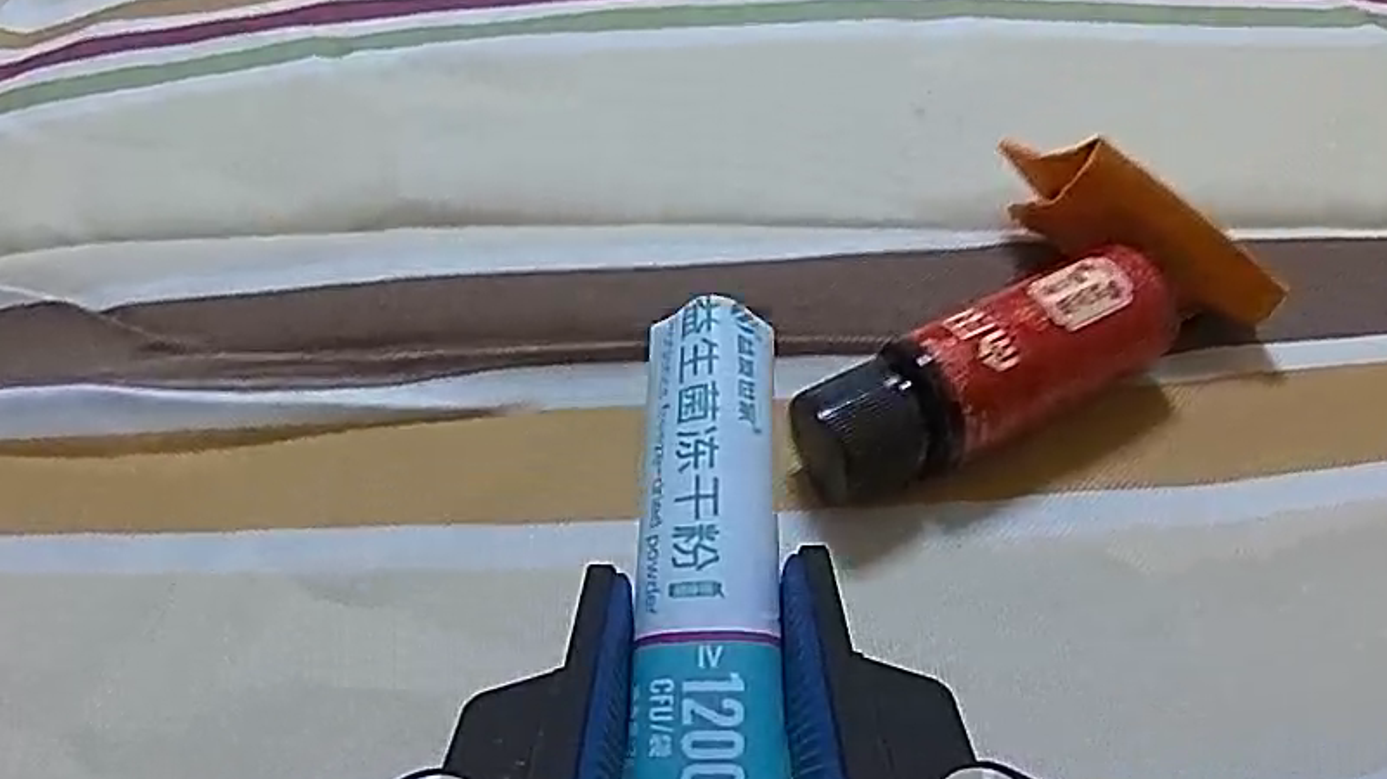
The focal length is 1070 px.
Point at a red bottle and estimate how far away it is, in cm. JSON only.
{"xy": [963, 385], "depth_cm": 16.1}
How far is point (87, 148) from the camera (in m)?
0.244
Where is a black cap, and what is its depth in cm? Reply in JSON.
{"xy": [858, 424], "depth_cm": 16.1}
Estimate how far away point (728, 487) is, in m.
0.122
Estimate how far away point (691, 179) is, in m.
0.228
